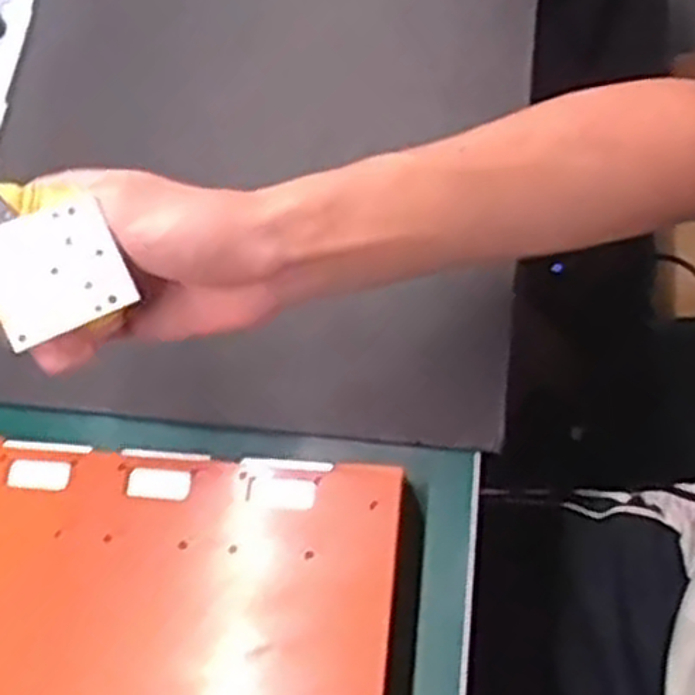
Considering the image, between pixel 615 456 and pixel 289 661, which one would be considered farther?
pixel 615 456

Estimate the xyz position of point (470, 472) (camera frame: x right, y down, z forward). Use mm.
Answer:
(64, 64, 523)

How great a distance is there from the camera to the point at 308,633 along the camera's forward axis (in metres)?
0.47

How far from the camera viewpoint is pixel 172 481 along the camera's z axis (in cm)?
49.6

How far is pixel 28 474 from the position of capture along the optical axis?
50.5cm

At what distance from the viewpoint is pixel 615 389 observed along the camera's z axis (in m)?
0.98

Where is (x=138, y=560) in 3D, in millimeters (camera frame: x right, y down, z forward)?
(-97, 98, 486)

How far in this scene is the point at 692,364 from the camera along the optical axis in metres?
0.96

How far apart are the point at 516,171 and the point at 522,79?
0.575 ft

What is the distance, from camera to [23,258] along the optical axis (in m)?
0.37

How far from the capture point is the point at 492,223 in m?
0.45

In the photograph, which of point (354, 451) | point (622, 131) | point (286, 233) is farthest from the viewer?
point (354, 451)

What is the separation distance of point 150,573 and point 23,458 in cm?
8.8

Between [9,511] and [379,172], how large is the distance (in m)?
0.24

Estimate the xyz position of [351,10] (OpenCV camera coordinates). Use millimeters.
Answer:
(2, -207, 605)

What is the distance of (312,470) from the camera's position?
1.621 feet

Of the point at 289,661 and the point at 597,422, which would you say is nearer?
the point at 289,661

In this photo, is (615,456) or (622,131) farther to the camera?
(615,456)

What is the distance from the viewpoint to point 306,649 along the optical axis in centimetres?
46.6

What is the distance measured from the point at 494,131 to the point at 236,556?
229 mm

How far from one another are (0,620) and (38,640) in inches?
0.82

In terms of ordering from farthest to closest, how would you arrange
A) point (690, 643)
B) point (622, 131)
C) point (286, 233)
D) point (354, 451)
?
point (690, 643) → point (354, 451) → point (622, 131) → point (286, 233)
